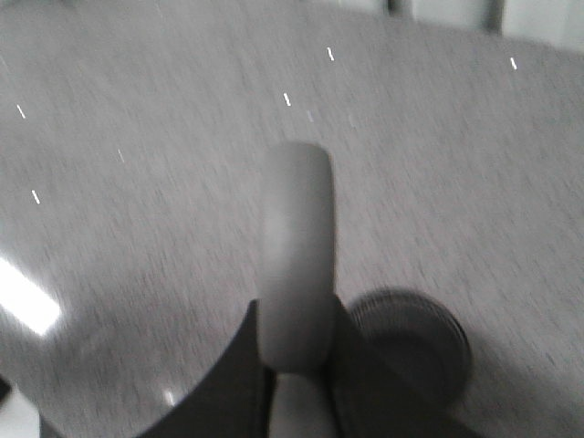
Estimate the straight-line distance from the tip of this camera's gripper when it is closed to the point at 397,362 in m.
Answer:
0.269

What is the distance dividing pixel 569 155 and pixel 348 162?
0.221 m

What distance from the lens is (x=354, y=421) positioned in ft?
0.207

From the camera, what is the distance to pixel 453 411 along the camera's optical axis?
350mm

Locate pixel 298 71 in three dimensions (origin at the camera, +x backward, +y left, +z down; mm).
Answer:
(-597, -4, -184)

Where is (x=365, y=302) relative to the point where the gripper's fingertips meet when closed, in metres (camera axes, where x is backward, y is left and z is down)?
(-0.194, -0.048, 0.033)

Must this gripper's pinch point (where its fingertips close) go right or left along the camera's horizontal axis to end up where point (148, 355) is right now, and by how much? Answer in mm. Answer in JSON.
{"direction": "left", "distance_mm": 139}

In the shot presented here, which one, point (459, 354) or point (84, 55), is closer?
point (459, 354)

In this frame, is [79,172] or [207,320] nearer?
[207,320]

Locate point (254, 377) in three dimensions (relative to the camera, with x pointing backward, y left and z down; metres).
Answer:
(-0.077, 0.007, 0.029)

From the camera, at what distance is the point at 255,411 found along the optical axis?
0.218ft

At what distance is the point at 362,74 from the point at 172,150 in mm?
259

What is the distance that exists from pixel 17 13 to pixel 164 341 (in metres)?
0.779

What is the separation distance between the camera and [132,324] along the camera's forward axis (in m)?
0.443

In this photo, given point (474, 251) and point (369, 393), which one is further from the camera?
point (474, 251)

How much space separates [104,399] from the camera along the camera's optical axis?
1.338 ft

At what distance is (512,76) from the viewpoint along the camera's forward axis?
1.704ft

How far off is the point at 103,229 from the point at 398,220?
33.3cm

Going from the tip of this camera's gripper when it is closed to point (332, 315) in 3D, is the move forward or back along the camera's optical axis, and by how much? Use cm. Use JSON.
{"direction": "back", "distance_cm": 4.4}

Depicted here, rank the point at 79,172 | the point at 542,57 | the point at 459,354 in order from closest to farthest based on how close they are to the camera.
the point at 459,354 < the point at 542,57 < the point at 79,172

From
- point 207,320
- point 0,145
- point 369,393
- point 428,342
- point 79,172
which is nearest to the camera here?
point 369,393

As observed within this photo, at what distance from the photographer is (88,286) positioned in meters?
0.479

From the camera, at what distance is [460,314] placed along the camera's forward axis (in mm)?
389

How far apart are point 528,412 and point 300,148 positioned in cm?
35.9

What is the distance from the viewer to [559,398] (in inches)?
13.44

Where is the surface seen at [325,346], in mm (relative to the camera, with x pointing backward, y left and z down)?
(-73, -5, 22)
